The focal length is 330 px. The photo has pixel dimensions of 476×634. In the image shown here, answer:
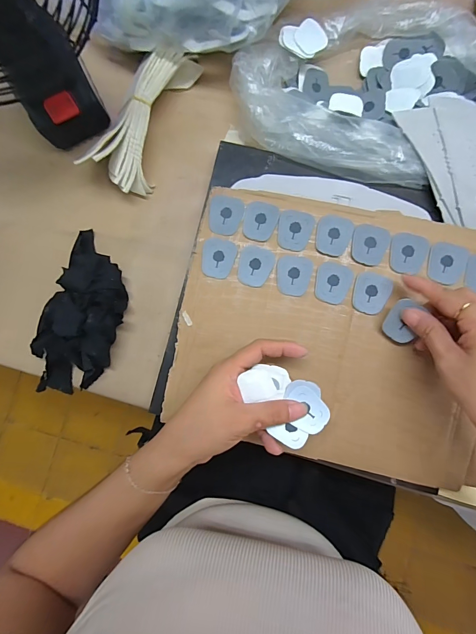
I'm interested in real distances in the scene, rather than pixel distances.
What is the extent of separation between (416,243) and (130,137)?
315 millimetres

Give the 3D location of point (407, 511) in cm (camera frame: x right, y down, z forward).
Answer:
(54.0, 62.4, 105.8)

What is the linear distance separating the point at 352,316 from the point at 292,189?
0.462 feet

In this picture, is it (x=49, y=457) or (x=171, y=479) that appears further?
(x=49, y=457)

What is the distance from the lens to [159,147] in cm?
39.1

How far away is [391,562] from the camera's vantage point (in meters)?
1.043

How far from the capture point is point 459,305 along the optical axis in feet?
0.833

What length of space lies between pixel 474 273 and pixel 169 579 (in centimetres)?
35.9

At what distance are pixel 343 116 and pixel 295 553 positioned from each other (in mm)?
396

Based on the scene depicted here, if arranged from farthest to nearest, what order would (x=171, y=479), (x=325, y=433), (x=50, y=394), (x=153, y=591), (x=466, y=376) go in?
(x=50, y=394) > (x=325, y=433) > (x=171, y=479) > (x=466, y=376) > (x=153, y=591)

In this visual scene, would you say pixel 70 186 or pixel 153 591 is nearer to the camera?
pixel 153 591

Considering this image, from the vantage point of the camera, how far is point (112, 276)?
0.357 meters

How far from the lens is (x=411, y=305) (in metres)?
0.293

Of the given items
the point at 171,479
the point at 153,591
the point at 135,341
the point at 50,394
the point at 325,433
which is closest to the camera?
the point at 153,591

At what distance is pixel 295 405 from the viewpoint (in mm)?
276

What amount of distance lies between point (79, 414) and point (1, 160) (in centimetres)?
89.5

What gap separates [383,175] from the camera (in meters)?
0.341

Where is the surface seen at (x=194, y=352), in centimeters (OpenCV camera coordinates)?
(-4.4, 3.5, 33.3)

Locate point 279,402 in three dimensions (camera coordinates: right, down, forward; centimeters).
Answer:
(3.4, 7.1, 27.3)

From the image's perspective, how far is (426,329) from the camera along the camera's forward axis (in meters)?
0.277

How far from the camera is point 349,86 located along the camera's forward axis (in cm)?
38.1

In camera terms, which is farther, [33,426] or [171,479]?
[33,426]

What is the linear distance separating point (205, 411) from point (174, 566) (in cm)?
10.7
